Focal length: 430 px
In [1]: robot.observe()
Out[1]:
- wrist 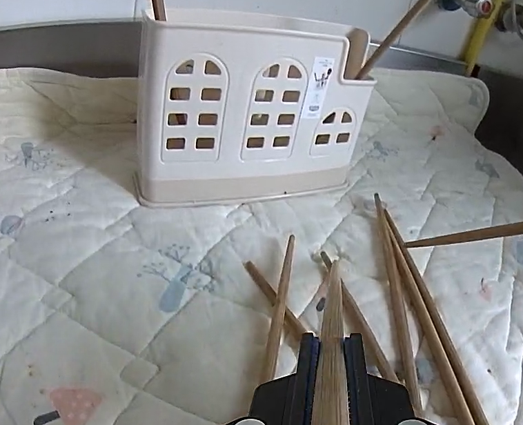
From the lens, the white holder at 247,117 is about 31.1 centimeters away.
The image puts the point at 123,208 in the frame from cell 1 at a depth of 32.1 centimeters.
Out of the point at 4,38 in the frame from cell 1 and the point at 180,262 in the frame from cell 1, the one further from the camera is the point at 4,38 in the frame from cell 1.
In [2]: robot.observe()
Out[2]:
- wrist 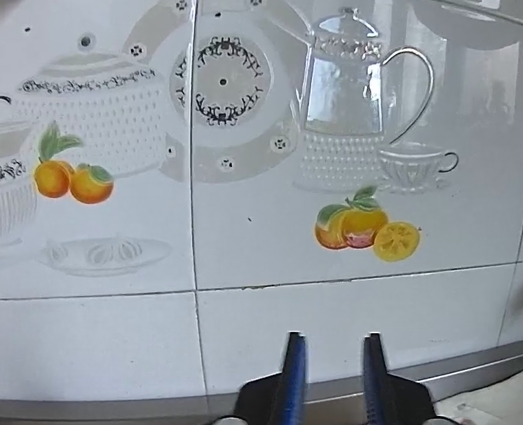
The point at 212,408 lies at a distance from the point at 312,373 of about 10.3 centimeters.
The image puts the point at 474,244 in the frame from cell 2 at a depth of 38.1 centimeters.
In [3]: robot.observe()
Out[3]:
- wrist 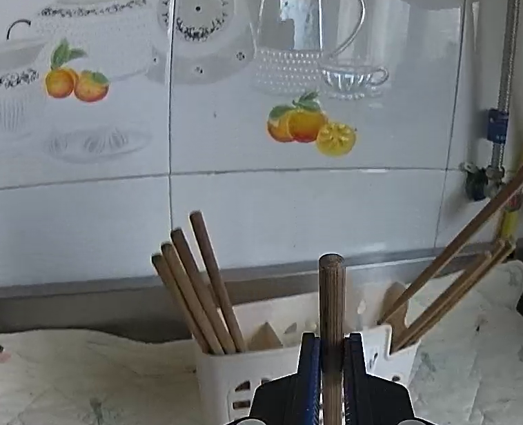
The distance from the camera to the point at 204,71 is 39.8 centimeters.
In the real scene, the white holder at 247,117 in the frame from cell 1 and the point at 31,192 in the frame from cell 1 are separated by 19.0 centimeters, point to point.
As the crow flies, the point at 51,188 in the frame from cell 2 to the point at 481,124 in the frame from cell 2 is 37.1 centimeters.
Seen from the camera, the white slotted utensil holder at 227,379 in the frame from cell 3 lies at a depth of 28.5 centimeters.
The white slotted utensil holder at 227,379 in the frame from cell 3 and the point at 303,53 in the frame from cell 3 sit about 31.6 centimeters from each other.
